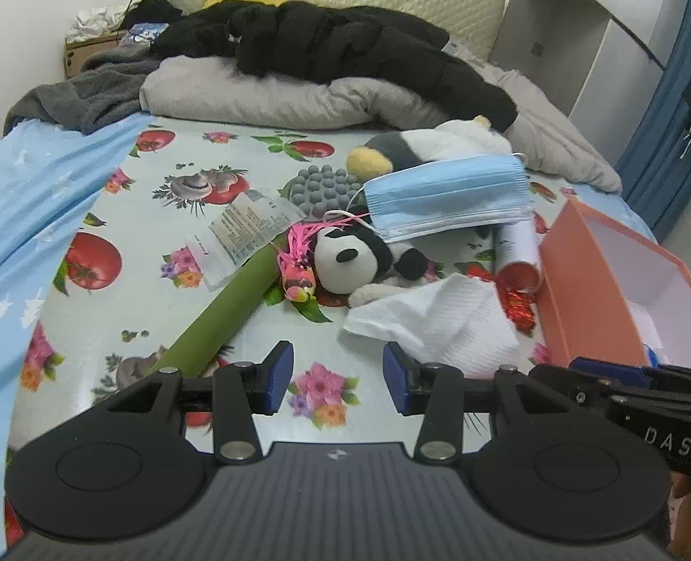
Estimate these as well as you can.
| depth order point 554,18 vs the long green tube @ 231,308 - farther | Point 554,18 |
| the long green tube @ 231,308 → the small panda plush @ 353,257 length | 111 millimeters |
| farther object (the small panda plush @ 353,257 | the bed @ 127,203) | The bed |
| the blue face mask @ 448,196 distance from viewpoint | 325 millimeters |
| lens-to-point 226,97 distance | 506 millimeters |
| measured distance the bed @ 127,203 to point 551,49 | 2390 millimeters |
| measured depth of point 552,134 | 738 millimeters |
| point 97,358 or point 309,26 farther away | Point 309,26 |
